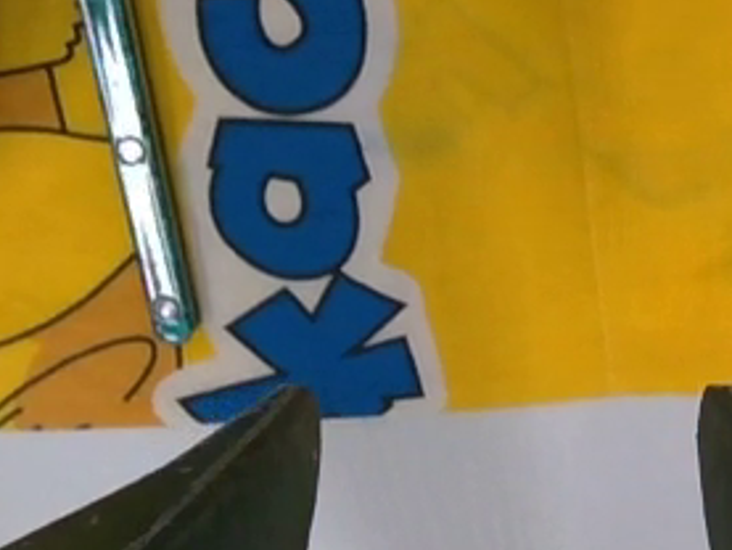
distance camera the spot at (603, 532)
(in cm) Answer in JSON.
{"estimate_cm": 30.3}
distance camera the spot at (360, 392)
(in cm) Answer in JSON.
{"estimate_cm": 30.3}
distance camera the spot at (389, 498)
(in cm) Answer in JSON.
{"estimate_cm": 31.6}
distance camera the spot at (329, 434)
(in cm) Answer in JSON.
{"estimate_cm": 31.2}
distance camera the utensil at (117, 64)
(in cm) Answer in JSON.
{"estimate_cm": 27.3}
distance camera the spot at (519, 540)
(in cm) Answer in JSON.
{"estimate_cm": 31.1}
